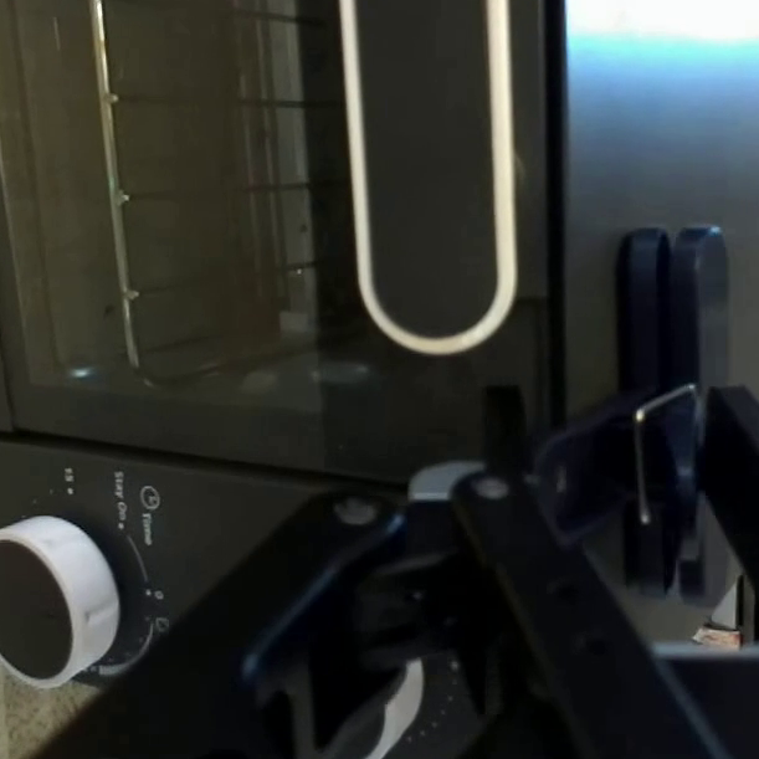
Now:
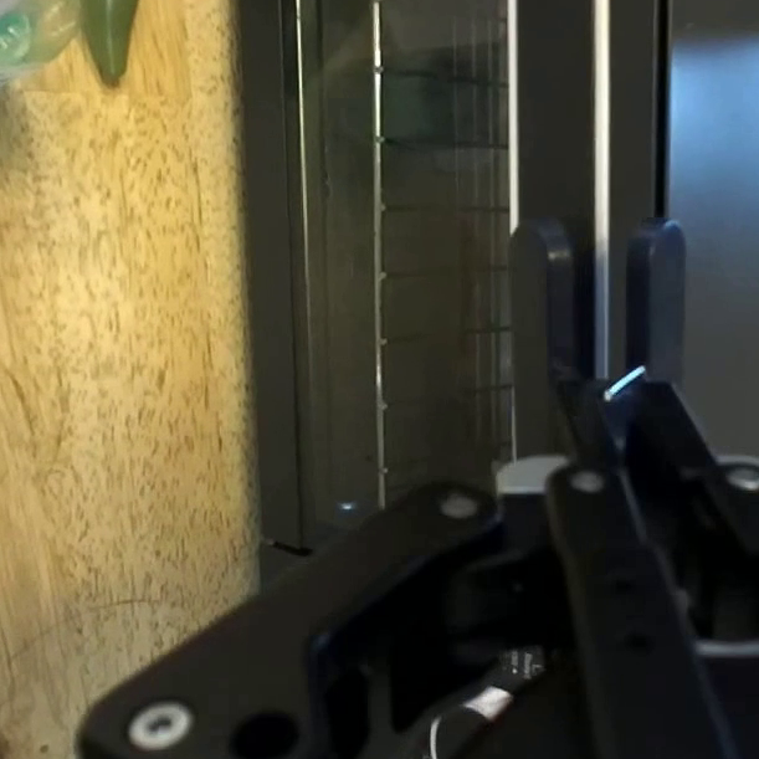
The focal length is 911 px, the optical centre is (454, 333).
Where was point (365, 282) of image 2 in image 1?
[76, 9]
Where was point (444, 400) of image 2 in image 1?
[214, 176]
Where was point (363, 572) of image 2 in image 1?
on the gripper
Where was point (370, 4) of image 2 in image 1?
out of view
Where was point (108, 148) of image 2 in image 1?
out of view
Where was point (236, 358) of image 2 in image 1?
out of view
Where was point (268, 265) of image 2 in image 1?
out of view
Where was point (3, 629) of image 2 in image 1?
out of view
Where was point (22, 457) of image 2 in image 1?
out of view
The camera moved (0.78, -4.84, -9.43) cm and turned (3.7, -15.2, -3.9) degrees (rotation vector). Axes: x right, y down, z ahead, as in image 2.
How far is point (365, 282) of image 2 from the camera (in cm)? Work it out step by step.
Same point in image 1: (76, 9)
Lens distortion: small
Corrected for the turn = (76, 9) rotated by (-3.7, 15.2, 3.9) degrees = (360, 78)
Disparity in y = 78 - 282 = -204 px
Pixels from centre = 78 - 333 = -255 px
Depth = (focal length × move down - pixels from centre × move ahead) / disparity = (911 × (-4.84) - (-255) × (-9.43)) / (-204) = (-4409.24 - 2404.65) / (-204) = -6813.89 / (-204) = 33.4 cm
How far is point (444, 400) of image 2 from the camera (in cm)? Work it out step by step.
Same point in image 1: (214, 176)
Lens distortion: small
Corrected for the turn = (214, 176) rotated by (-3.7, 15.2, 3.9) degrees = (471, 233)
Disparity in y = 233 - 400 = -167 px
Pixels from centre = 233 - 333 = -100 px
Depth = (focal length × move down - pixels from centre × move ahead) / disparity = (911 × (-4.84) - (-100) × (-9.43)) / (-167) = (-4409.24 - 943) / (-167) = -5352.24 / (-167) = 32.0 cm
